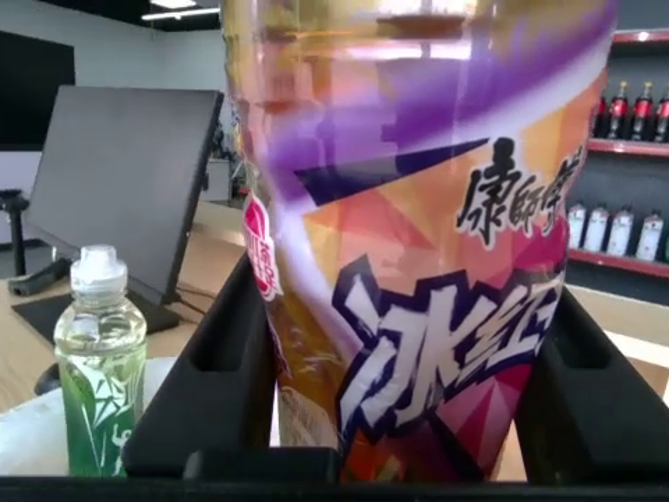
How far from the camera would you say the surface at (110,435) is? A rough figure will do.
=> 38 centimeters
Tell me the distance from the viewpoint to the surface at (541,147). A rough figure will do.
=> 6 centimeters
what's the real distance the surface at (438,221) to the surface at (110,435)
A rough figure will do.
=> 40 centimeters
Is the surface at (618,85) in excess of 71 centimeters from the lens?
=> yes
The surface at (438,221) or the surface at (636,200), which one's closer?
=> the surface at (438,221)
